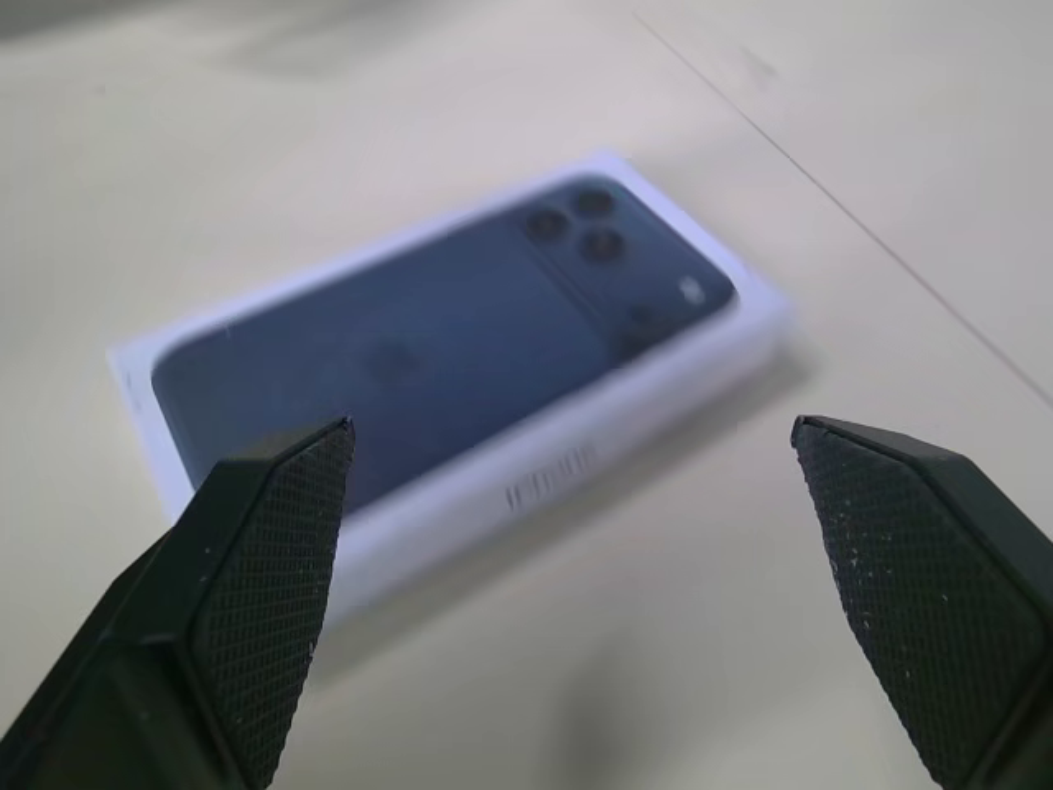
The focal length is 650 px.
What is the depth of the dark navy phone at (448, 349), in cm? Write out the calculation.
Real size: about 15.8 cm
Edge pixels: (185, 462), (690, 247)
Size in the image = sqrt((690 - 185)^2 + (462 - 247)^2) = 549 px
Depth = focal length * real size / size in the image = 650 * 15.8 / 549 = 18.7 cm
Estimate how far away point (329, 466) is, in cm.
9.1
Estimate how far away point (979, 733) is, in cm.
6.3
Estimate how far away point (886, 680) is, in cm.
7.8
